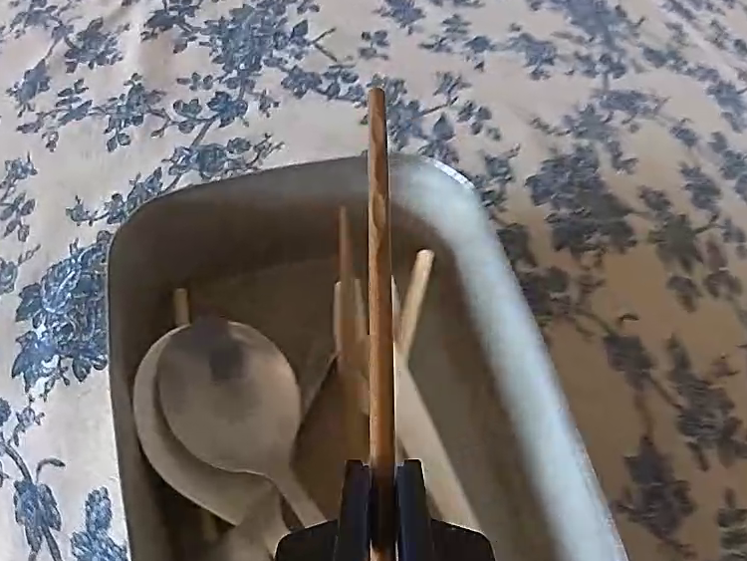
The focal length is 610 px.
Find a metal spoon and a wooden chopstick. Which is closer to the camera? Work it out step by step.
Metal spoon: at (226, 389), depth ≈ 18.5 cm
Wooden chopstick: at (381, 321), depth ≈ 14.5 cm
Depths: 14.5 < 18.5
Answer: wooden chopstick
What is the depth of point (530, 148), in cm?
29.2
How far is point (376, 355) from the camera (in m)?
0.141
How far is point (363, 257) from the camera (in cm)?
22.3
